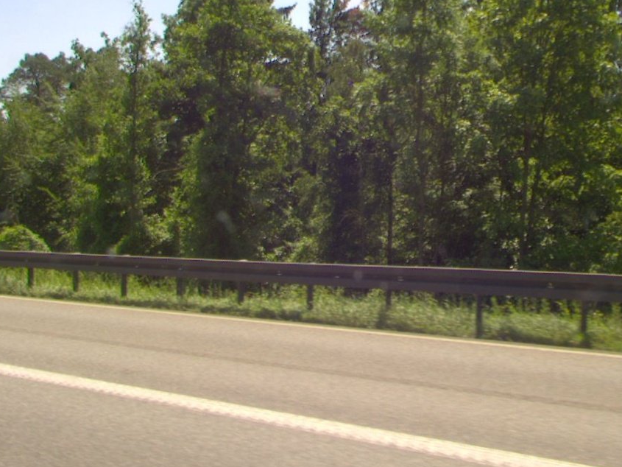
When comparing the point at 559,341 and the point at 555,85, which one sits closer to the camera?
the point at 559,341

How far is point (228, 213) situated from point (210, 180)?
1412 millimetres

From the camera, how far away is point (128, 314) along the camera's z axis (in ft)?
35.4

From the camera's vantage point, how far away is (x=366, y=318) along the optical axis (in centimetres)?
991

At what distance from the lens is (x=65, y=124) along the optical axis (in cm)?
4363

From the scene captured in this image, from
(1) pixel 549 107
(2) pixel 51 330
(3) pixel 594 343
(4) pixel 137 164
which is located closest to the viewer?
(3) pixel 594 343

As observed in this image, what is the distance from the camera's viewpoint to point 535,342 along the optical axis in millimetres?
8357

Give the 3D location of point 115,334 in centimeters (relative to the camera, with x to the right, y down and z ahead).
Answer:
(-239, 119, 897)

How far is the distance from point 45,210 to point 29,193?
4.77ft

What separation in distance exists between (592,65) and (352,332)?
12810 millimetres

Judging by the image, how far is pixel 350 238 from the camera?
2885cm

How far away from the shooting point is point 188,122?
3612cm

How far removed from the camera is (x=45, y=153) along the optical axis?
45.1 m

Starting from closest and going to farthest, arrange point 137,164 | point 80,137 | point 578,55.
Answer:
point 578,55
point 137,164
point 80,137

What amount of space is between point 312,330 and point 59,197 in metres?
32.5

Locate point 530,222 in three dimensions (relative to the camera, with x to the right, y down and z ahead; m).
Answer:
(6.21, -0.31, 20.24)

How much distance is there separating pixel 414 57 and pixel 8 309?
1153 cm

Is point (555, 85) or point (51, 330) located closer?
point (51, 330)

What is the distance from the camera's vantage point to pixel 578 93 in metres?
18.8

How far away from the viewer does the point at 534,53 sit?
18.3 meters

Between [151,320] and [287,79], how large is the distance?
1609 centimetres

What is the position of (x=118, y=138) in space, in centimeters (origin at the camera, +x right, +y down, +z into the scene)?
(-799, -379, 3012)

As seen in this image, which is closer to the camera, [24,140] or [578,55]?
[578,55]
